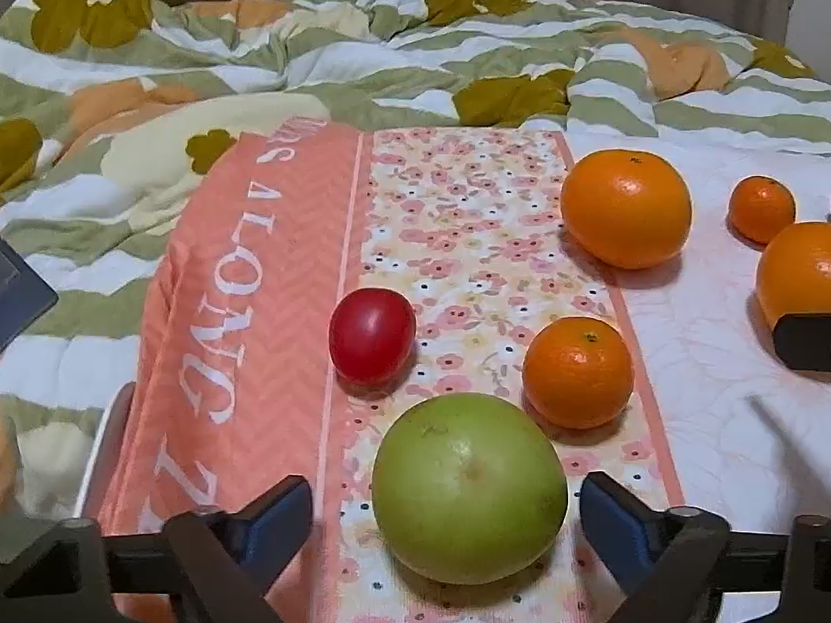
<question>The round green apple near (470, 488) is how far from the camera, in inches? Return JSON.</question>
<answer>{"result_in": 5.3}</answer>
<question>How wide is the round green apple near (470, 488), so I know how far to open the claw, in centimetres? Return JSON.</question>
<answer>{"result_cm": 5.0}</answer>
